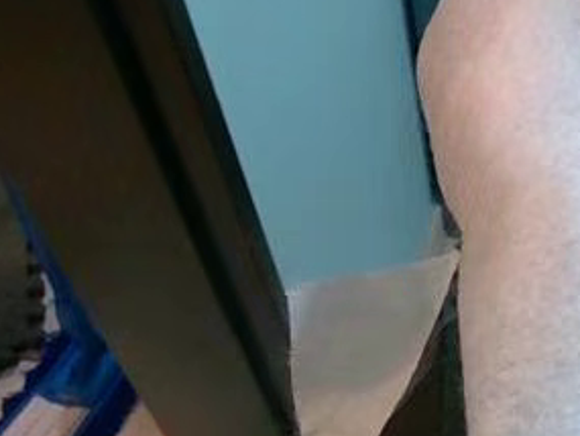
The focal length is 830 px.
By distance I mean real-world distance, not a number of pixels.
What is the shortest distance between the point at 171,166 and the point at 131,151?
0.089 feet

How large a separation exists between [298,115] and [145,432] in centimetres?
53.2

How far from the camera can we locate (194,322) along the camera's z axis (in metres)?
0.70

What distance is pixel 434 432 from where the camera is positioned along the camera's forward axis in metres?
0.07

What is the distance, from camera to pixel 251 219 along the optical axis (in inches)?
24.47

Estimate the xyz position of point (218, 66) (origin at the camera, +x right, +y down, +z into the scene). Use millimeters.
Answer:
(-44, -98, 554)

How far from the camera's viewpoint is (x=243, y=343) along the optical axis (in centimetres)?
70.0

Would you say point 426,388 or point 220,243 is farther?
point 220,243

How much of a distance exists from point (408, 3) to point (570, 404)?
2.977ft

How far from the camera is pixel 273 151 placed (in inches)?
25.36

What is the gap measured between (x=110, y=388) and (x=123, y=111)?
0.60m

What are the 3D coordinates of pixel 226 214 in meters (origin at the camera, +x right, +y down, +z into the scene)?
(-0.042, -0.003, 0.604)

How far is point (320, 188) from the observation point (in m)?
0.75

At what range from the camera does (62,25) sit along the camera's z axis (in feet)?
1.69

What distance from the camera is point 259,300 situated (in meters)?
0.66
